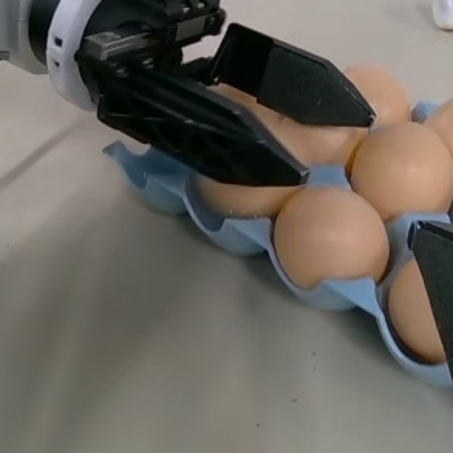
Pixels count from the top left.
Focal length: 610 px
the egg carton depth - 27 centimeters
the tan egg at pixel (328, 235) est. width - 4 centimeters
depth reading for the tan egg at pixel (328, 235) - 22 centimeters
